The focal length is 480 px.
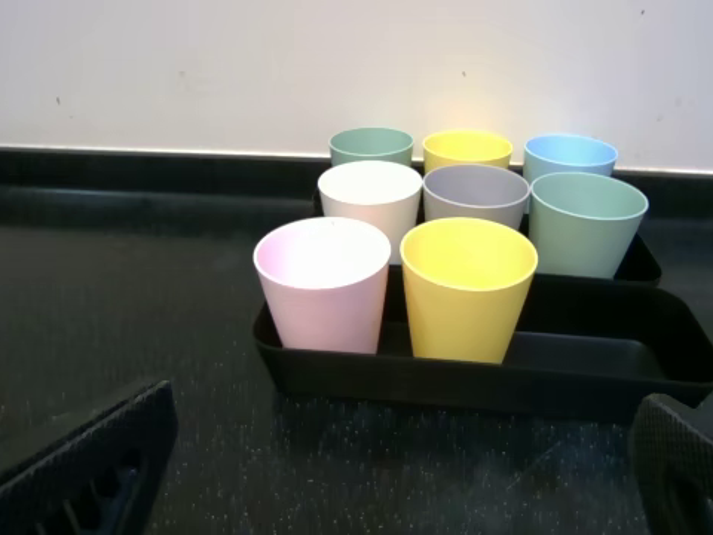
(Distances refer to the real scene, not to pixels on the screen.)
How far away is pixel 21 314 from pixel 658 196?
63.8cm

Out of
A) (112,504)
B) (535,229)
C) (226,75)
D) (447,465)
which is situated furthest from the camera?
(226,75)

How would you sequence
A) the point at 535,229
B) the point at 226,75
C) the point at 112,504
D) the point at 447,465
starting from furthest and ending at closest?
the point at 226,75
the point at 535,229
the point at 447,465
the point at 112,504

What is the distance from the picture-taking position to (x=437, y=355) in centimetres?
30.4

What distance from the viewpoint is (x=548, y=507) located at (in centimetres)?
24.8

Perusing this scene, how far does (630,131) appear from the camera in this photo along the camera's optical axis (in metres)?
0.52

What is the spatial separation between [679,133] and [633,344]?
303mm

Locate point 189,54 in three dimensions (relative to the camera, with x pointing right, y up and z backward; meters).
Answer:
(-0.186, 0.238, -0.545)

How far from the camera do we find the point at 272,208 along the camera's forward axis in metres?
0.56

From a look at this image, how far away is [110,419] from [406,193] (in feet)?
1.08

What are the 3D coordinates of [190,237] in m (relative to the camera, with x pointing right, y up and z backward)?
(-0.173, 0.032, -0.513)

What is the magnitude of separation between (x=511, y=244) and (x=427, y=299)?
77mm

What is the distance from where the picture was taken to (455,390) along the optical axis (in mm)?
291

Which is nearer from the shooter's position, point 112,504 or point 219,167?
point 112,504

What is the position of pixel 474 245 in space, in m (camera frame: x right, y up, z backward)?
(0.082, 0.015, -0.330)

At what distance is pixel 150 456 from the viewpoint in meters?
0.10

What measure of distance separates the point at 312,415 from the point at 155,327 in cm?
16.0

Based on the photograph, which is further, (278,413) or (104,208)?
(104,208)

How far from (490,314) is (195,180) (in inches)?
17.30

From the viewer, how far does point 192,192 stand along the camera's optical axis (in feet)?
1.98

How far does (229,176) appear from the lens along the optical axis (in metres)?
0.58

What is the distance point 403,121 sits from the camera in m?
0.55

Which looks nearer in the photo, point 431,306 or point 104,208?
point 431,306
